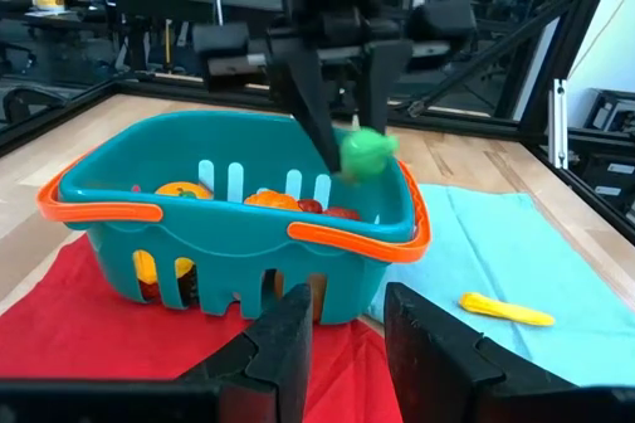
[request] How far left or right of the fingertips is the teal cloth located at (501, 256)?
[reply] 17.2cm right
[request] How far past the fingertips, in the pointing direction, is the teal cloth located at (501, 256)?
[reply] 26.7cm
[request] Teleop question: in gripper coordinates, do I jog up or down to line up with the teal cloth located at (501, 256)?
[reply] down
